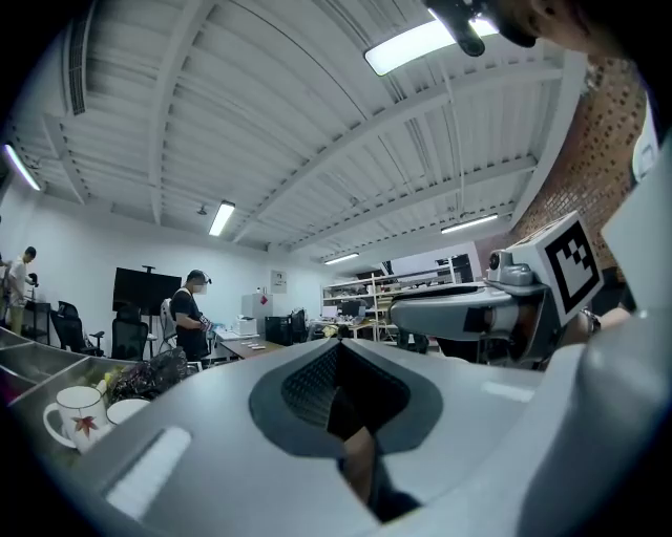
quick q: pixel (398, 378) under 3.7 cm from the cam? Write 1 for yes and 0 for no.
0
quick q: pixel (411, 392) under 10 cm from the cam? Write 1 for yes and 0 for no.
1
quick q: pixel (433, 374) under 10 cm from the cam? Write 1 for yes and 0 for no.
1
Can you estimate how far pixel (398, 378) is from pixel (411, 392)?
approximately 1.1 cm
